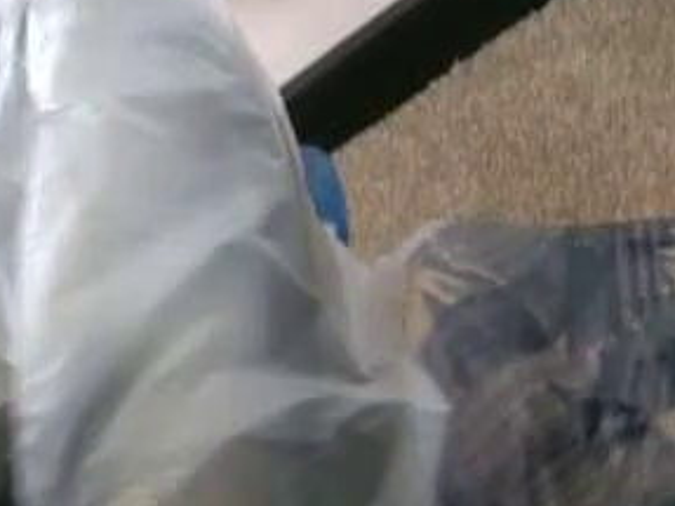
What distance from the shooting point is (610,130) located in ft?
1.357

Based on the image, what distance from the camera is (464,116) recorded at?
0.474 meters

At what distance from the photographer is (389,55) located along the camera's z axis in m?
0.487

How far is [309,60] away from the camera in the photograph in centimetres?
49.0

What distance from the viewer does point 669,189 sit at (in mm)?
382

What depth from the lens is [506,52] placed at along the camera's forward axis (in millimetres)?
473

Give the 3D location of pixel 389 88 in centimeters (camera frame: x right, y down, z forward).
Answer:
(3.3, -7.8, 50.1)

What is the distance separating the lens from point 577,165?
0.417 metres

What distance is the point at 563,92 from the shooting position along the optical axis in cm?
44.0

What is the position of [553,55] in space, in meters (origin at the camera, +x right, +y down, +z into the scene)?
(0.125, -0.085, 0.452)

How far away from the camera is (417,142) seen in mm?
489
